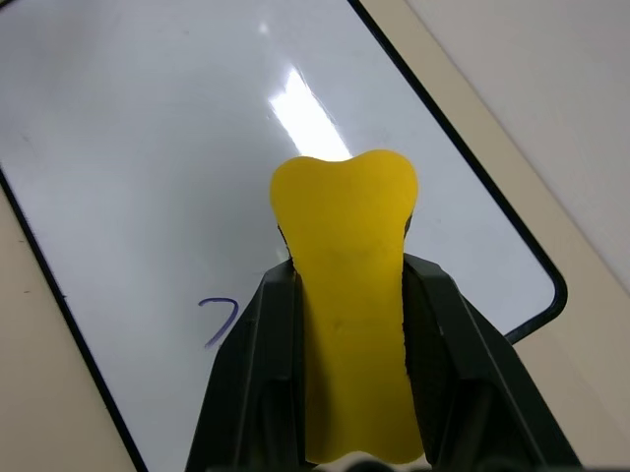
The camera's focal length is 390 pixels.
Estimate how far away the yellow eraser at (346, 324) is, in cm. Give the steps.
Real size ≈ 6.2 cm
Edge pixels: (343, 161), (349, 452)
Size in the image = √((349 − 343)² + (452 − 161)²) = 291 px
Distance from the camera = focal length × real size ÷ size in the image = 390 × 6.2 ÷ 291 = 8.3 cm
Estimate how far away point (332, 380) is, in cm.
8.2
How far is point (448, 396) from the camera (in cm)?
6.4
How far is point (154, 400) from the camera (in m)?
0.173
